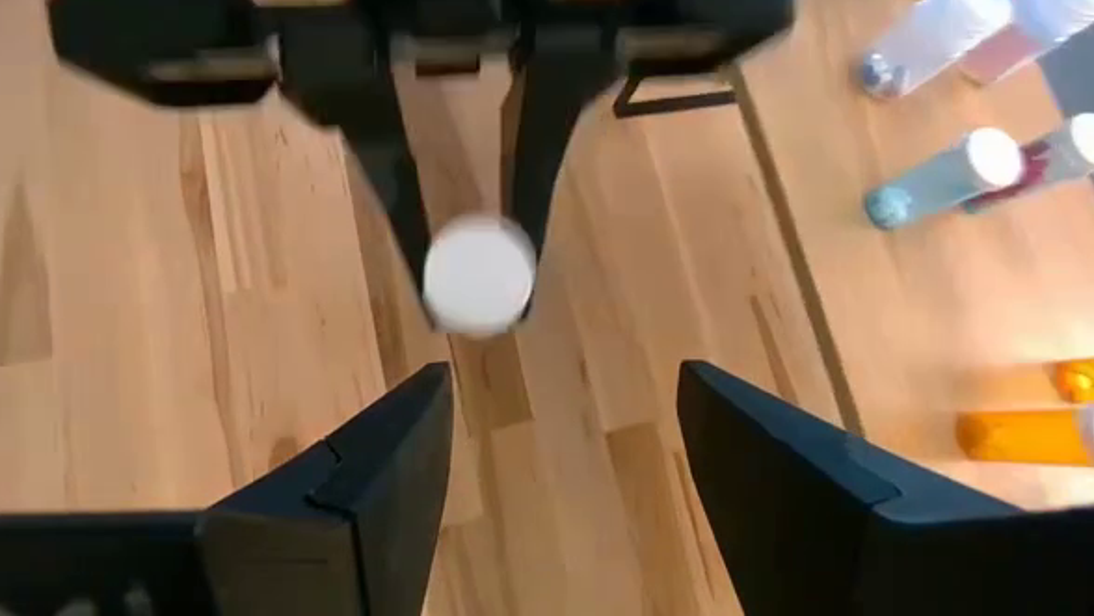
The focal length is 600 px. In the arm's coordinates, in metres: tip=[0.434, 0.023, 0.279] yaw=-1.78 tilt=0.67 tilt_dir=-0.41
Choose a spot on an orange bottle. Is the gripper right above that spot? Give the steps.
Orange bottle: at (1050, 436)
Spot straight below the gripper: (463, 439)
Gap right in the image: about 0.225 m
Gap up in the image: about -0.003 m
Image right, in the arm's axes = (cos(yaw), sin(yaw)) = (cos(-1.78), sin(-1.78)) = (-0.208, -0.978)
Image up, in the arm's axes = (-sin(yaw), cos(yaw)) = (0.978, -0.208)
Move = gap right * image right + gap up * image up = 0.225 * (-0.208, -0.978) + (-0.003) * (0.978, -0.208) = (-0.050, -0.219) m
Goal = tip + move = (0.434, 0.023) + (-0.050, -0.219) = (0.384, -0.196) m
Distance to move = sqrt((-0.050)^2 + (-0.219)^2) = 0.225 m
Lined up (within 0.02 m)? 0.225 >= 0.02, so no
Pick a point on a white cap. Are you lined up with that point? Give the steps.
White cap: at (479, 265)
Spot straight below the gripper: (463, 439)
Gap right in the image: about -0.015 m (measured parallel to the ground, though from here the point appears right of the landing spot)
Gap up in the image: about 0.032 m
Image right, in the arm's axes = (cos(yaw), sin(yaw)) = (cos(-1.78), sin(-1.78)) = (-0.208, -0.978)
Image up, in the arm's axes = (-sin(yaw), cos(yaw)) = (0.978, -0.208)
Move = gap right * image right + gap up * image up = -0.015 * (-0.208, -0.978) + 0.032 * (0.978, -0.208) = (0.034, 0.008) m
Goal = tip + move = (0.434, 0.023) + (0.034, 0.008) = (0.468, 0.031) m
Distance to move = sqrt(0.034^2 + 0.008^2) = 0.035 m
Lined up (within 0.02 m)? 0.035 >= 0.02, so no
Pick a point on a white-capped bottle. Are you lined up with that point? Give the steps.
White-capped bottle: at (1057, 4)
Spot straight below the gripper: (463, 439)
Gap right in the image: about 0.270 m
Gap up in the image: about 0.201 m
Image right, in the arm's axes = (cos(yaw), sin(yaw)) = (cos(-1.78), sin(-1.78)) = (-0.208, -0.978)
Image up, in the arm's axes = (-sin(yaw), cos(yaw)) = (0.978, -0.208)
Move = gap right * image right + gap up * image up = 0.270 * (-0.208, -0.978) + 0.201 * (0.978, -0.208) = (0.140, -0.306) m
Goal = tip + move = (0.434, 0.023) + (0.140, -0.306) = (0.574, -0.283) m
Distance to move = sqrt(0.140^2 + (-0.306)^2) = 0.337 m
Lined up (within 0.02 m)? 0.337 >= 0.02, so no
